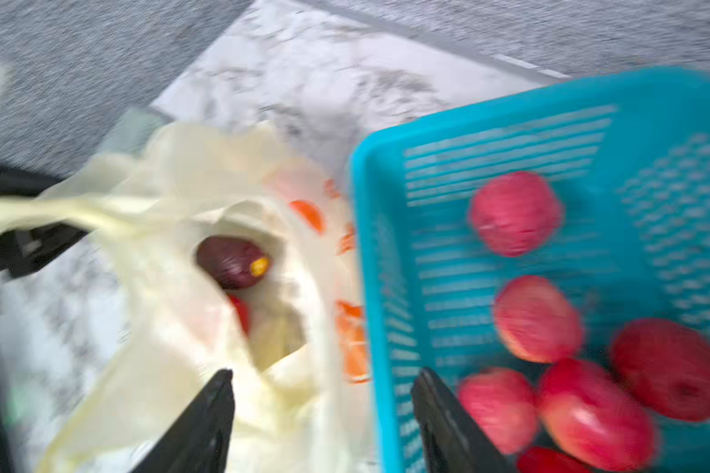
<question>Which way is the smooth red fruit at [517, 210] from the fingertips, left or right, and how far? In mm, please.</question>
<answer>157 millimeters right.</answer>
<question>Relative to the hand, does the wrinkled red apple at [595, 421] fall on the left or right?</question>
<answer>Right.</answer>
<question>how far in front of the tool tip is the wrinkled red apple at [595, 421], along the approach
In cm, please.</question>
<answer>Approximately 5.7 centimeters.</answer>
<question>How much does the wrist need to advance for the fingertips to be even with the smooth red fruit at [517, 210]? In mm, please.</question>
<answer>Approximately 168 millimeters.</answer>
